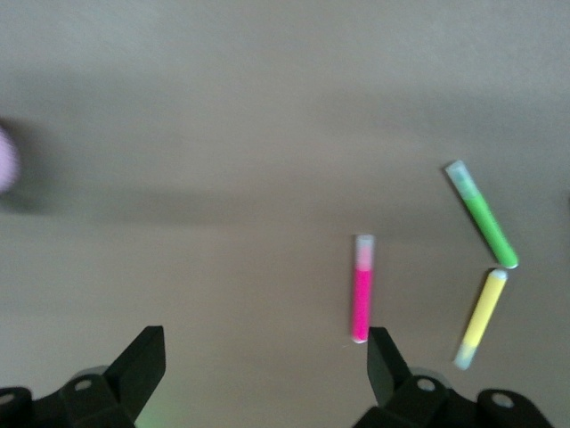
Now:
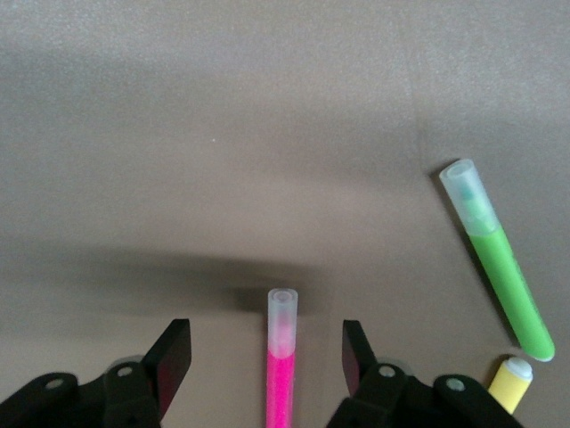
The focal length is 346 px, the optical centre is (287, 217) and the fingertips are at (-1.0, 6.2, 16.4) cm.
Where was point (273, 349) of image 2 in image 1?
[359, 266]
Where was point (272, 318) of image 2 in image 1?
[360, 249]
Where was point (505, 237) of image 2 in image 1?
[483, 199]
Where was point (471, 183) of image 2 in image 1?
[462, 172]
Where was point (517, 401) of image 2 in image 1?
[500, 292]
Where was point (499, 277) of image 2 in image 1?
[481, 221]
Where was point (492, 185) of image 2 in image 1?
[475, 172]
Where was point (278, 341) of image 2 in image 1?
[362, 262]
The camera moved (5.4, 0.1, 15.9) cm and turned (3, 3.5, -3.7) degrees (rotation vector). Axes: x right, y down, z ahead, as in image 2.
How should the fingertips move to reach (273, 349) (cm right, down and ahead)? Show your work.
Same point in image 1: (359, 266)
Lens distortion: small
With the camera's turn undone = (359, 266) rotated by (-3, -3.5, 3.7) degrees = (334, 288)
Disparity in x = 334 - 273 = 61 px
Pixels from centre = 334 - 287 = 47 px
Depth = (focal length * move right - pixels from centre * move ahead) / disparity = (346 * 5.4 - 47 * 15.9) / 61 = (1868.4 - 747.3) / 61 = 1121.1 / 61 = 18.4 cm
Right of the camera = (x - centre x) * depth / focal length = (273 - 287) * 18.4 / 346 = -0.7 cm
Down from the camera = (y - centre y) * depth / focal length = (349 - 217) * 18.4 / 346 = 7.0 cm
From the fingertips = (right, down, depth) - fingertips = (-0.7, 7.0, 18.4) - (-1.0, 6.2, 16.4) = (0.3, 0.8, 2.0) cm
Would the fingertips close on that exact spot? no
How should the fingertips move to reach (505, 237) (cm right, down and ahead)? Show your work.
Same point in image 1: (483, 199)
Lens distortion: small
With the camera's turn undone = (483, 199) rotated by (-3, -3.5, 3.7) degrees = (456, 229)
Disparity in x = 456 - 505 = -49 px
Pixels from centre = 456 - 287 = 169 px
Depth = (focal length * move right - pixels from centre * move ahead) / disparity = (346 * 5.4 - 169 * 15.9) / (-49) = (1868.4 - 2687.1) / (-49) = -818.7 / (-49) = 16.7 cm
Right of the camera = (x - centre x) * depth / focal length = (505 - 287) * 16.7 / 346 = 10.5 cm
Down from the camera = (y - centre y) * depth / focal length = (237 - 217) * 16.7 / 346 = 1.0 cm
From the fingertips = (right, down, depth) - fingertips = (10.5, 1.0, 16.7) - (-1.0, 6.2, 16.4) = (11.5, -5.2, 0.3) cm
Would the fingertips close on that exact spot? no
